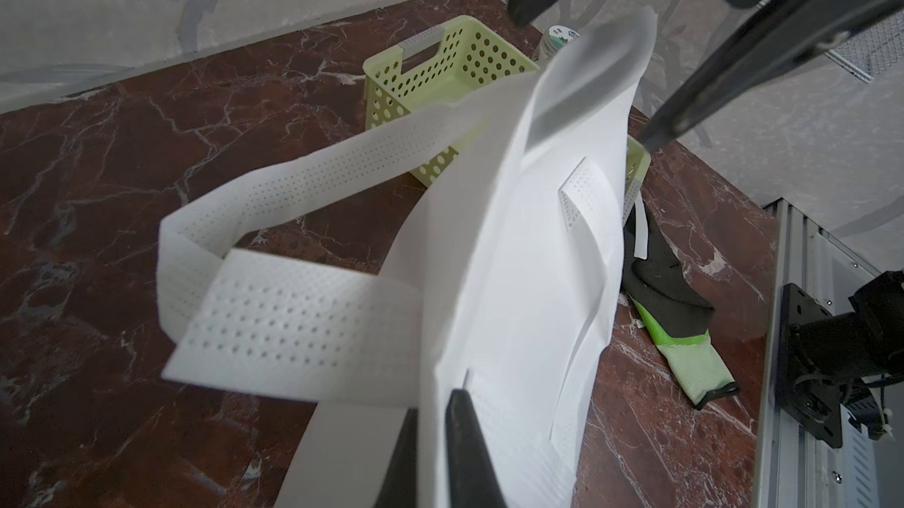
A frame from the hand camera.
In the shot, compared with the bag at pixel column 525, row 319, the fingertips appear lower.
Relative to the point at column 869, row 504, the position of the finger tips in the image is higher.
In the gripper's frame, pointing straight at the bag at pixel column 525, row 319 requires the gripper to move down.
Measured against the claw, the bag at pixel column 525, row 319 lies right.
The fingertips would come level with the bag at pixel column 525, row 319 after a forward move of 5.7 cm.
